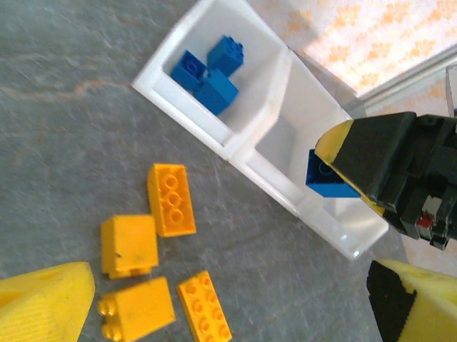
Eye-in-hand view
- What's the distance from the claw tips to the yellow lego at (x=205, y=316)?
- My estimate: 0.177 meters.
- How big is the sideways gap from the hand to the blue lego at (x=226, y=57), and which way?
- 0.005 meters left, roughly.
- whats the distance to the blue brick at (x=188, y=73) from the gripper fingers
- I estimate 0.270 meters.
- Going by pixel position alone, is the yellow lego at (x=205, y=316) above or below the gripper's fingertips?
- The yellow lego at (x=205, y=316) appears below the gripper's fingertips in the picture.
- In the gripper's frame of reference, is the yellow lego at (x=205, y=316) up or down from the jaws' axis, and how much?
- It's 0.148 meters down.
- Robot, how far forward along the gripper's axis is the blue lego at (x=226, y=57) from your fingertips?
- 0.308 meters forward.
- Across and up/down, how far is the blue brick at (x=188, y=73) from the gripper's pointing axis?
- Move 0.047 meters left and 0.035 meters up.
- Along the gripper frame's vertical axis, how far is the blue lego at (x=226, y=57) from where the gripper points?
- 0.048 meters up in the tool frame.
